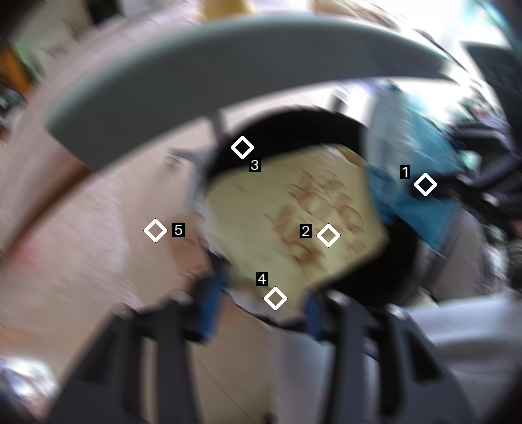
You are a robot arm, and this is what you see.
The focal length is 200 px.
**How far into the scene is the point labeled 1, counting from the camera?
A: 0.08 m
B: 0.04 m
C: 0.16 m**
A

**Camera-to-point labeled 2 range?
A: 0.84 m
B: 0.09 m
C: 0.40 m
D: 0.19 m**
B

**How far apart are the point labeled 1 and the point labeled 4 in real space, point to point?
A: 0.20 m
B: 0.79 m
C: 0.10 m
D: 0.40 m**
C

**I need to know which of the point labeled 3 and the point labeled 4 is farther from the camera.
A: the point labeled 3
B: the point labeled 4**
A

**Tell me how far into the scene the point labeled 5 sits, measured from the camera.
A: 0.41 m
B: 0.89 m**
B

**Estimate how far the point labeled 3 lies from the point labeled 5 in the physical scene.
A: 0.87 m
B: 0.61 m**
A

